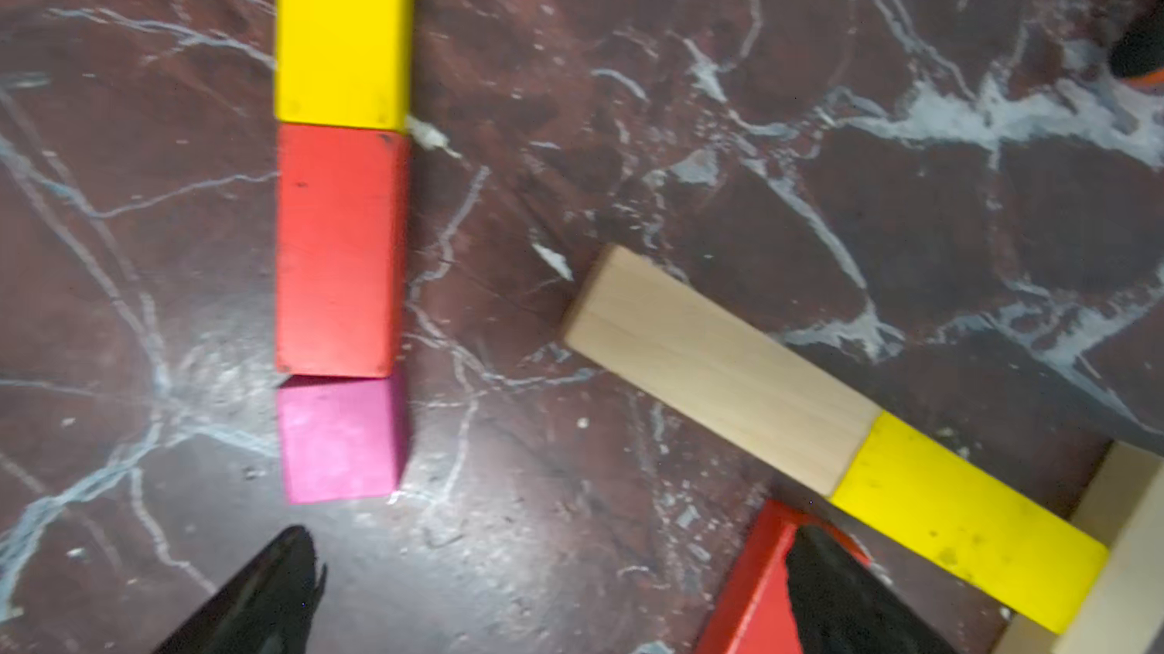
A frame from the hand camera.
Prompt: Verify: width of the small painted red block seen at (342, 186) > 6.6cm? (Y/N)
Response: N

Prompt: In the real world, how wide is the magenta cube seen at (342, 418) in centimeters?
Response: 3.2cm

